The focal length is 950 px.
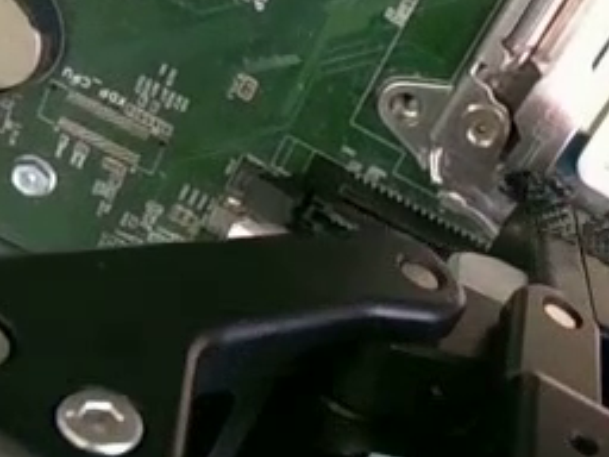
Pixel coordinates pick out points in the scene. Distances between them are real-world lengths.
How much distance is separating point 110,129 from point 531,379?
0.10m

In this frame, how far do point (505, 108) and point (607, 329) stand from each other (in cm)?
4.8

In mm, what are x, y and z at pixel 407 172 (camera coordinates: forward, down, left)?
(169, -10, -18)

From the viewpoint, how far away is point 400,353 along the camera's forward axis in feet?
0.34

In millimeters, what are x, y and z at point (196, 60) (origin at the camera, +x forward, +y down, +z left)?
(168, -28, 17)

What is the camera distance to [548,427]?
0.09 meters

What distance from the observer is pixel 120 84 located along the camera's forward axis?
17.3 cm

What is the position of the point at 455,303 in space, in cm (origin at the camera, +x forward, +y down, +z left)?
(11.0, 0.9, -1.8)

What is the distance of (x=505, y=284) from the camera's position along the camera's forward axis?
0.13m

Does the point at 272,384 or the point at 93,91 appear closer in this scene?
the point at 272,384

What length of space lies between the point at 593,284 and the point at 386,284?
0.04m

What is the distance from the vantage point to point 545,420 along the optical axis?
0.291ft

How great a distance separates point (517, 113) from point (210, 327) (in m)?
0.08

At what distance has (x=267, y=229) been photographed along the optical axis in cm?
16.3

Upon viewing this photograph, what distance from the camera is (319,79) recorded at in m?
0.17

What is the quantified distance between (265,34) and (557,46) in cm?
4.8

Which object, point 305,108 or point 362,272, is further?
point 305,108

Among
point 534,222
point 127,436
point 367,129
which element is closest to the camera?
point 127,436

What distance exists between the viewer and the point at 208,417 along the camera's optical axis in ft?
0.32

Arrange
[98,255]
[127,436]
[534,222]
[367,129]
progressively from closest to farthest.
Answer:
[127,436]
[98,255]
[534,222]
[367,129]

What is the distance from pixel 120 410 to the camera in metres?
0.08

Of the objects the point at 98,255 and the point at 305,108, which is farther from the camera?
the point at 305,108

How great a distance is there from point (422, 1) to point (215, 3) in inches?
1.34
